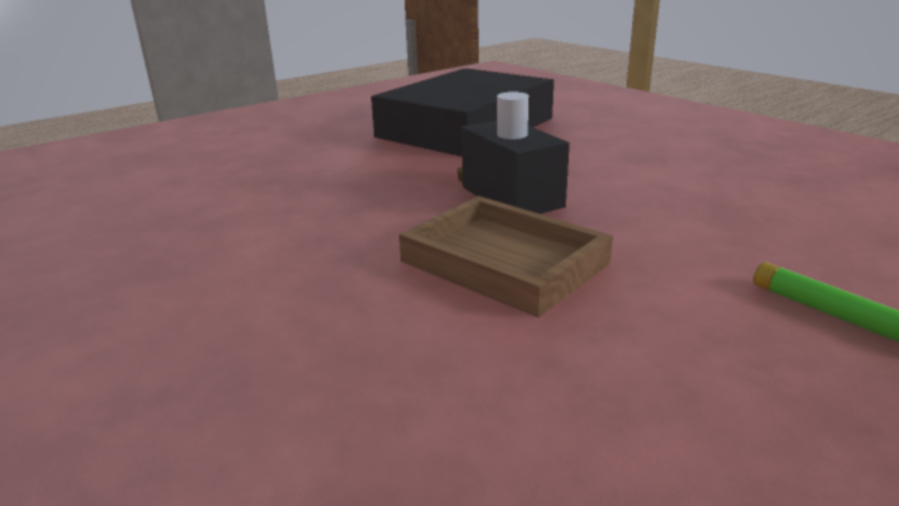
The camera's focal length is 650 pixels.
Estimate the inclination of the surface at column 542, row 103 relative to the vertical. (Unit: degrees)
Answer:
0
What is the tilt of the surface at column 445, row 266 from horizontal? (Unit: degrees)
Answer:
90
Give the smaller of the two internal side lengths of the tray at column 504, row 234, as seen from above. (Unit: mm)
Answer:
63
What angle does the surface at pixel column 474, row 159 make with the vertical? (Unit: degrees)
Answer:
0
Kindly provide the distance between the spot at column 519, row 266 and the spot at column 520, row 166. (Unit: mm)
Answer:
85
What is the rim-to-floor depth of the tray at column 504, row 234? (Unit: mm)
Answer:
12
